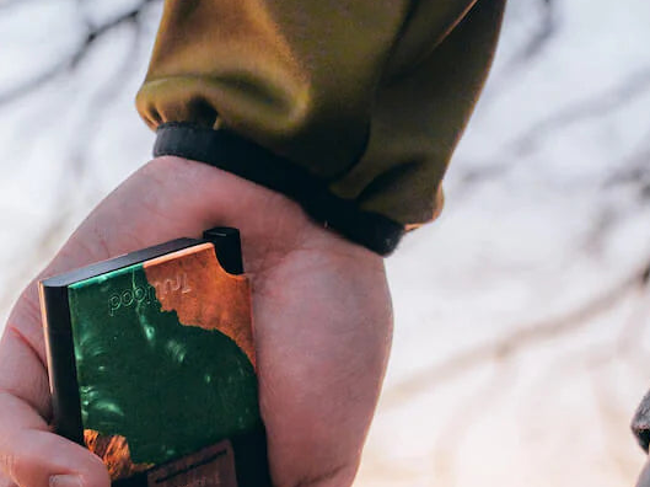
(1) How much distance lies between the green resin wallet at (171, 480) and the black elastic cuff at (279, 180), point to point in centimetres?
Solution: 9.2cm
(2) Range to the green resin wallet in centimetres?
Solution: 37.7cm
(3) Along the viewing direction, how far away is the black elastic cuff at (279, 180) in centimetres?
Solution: 39.9cm
